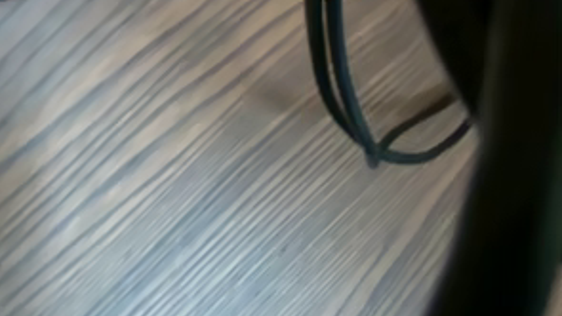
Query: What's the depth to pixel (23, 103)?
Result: about 220 millimeters
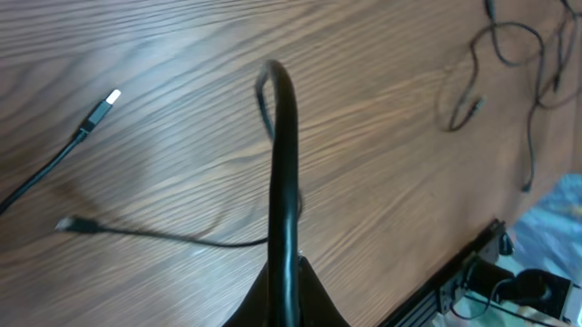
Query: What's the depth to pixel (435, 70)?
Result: about 449 millimeters
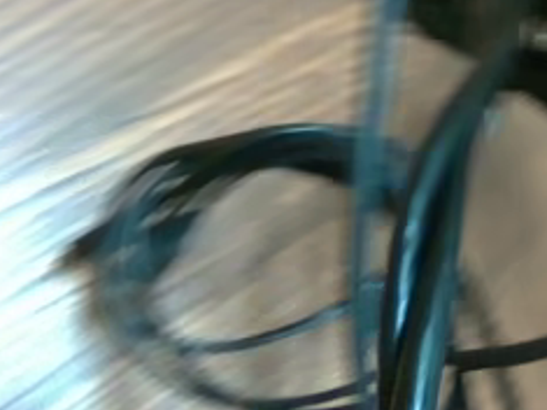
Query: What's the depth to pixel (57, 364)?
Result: about 318 millimeters
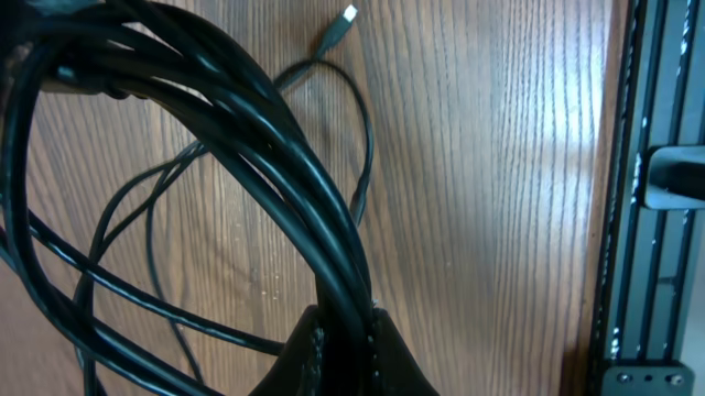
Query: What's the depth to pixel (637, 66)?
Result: about 251 millimeters
